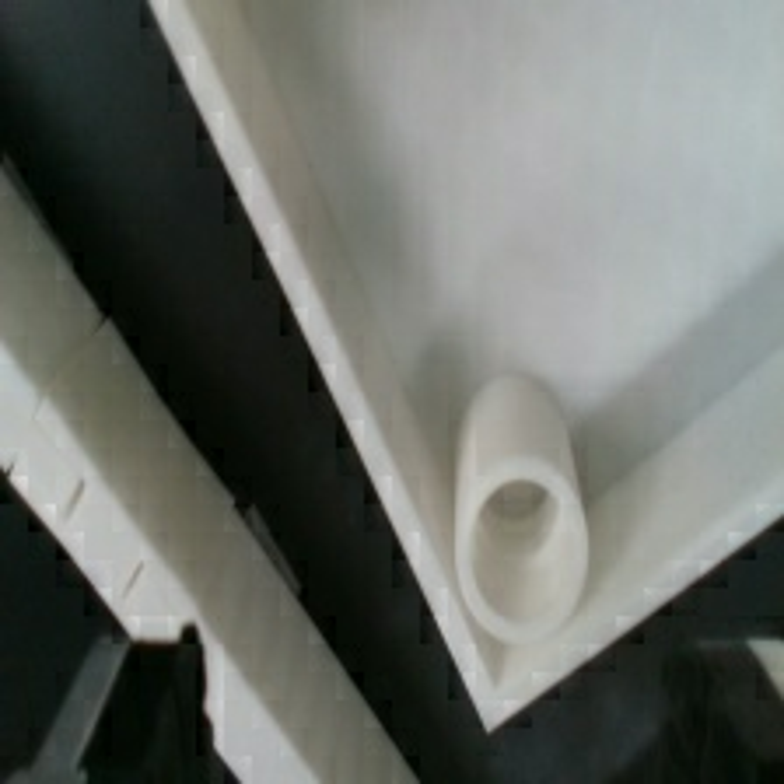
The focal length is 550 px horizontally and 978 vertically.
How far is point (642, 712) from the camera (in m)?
0.185
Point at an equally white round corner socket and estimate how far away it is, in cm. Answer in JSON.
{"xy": [519, 540], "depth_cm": 16.1}
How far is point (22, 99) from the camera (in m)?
0.153
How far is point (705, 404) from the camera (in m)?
0.152
